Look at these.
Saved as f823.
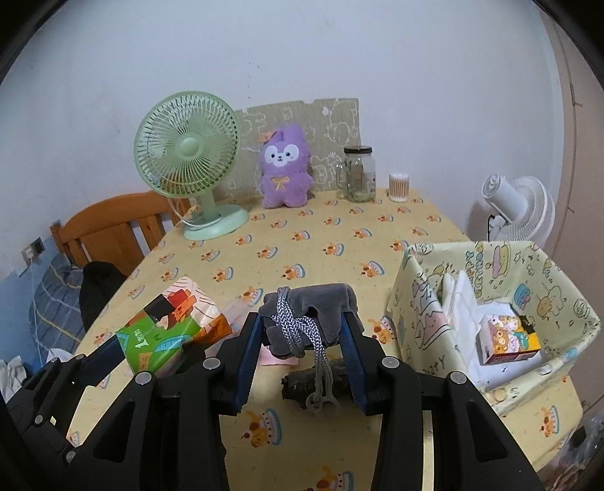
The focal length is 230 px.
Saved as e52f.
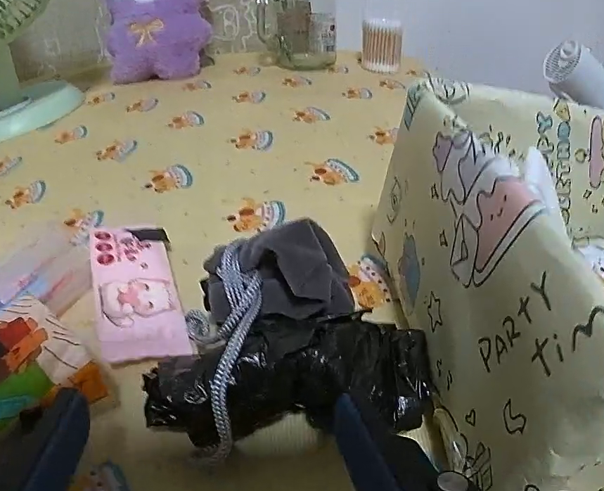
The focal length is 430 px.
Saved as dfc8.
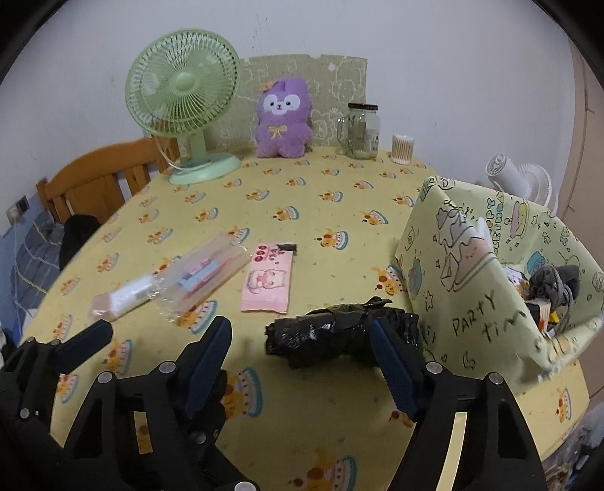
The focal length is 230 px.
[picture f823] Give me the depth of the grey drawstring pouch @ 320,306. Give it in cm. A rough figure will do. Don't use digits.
Eleven centimetres
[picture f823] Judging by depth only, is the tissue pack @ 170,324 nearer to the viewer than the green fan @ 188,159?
Yep
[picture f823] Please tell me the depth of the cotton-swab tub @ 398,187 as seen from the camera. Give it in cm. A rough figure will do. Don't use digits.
Fifty-four centimetres
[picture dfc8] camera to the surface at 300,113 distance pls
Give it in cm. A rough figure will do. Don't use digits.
Forty-seven centimetres
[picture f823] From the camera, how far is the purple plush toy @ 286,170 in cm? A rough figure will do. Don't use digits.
Fifty-five centimetres
